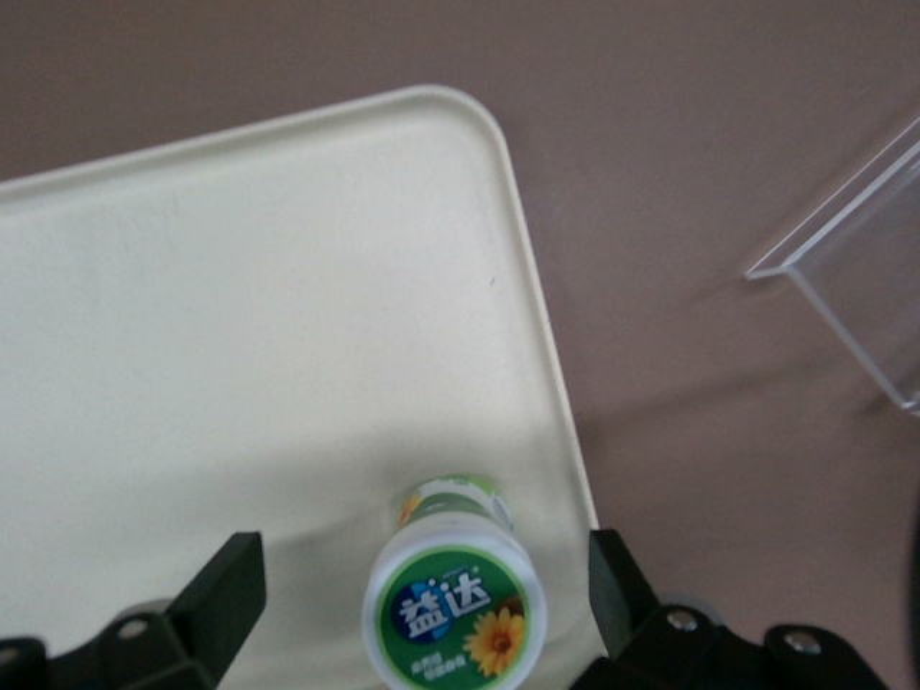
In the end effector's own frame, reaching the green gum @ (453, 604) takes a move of 1cm to the right, 2cm down and 0cm forward.
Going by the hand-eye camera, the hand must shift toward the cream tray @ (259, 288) up.
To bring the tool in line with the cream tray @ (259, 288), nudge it left.
